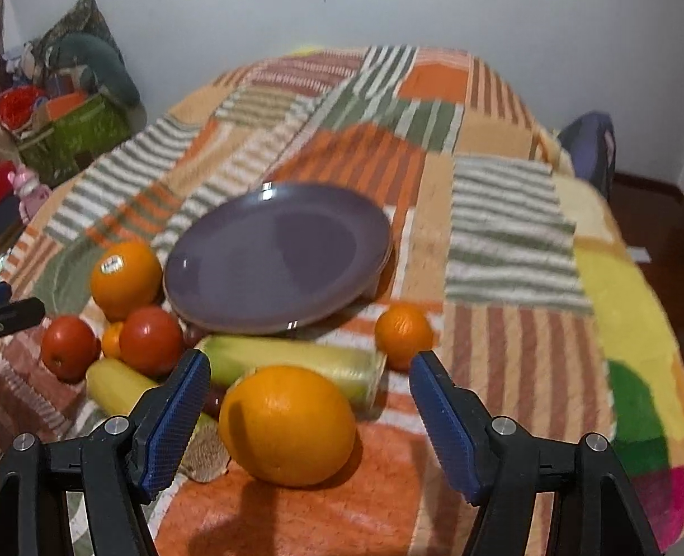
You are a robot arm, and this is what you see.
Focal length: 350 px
What depth does the camera see the spot at 483,235 at?
[A] 187 mm
[B] 274 mm
B
What is the distance between the camera and the spot at 43,90?
[A] 967 mm
[B] 2050 mm
A
Verify: the spot at 423,376 has smaller depth from the camera than the spot at 363,234.
[A] No
[B] Yes
B
What depth would a depth sensor at the camera report for the spot at 262,19?
[A] 1071 mm
[B] 1798 mm
A
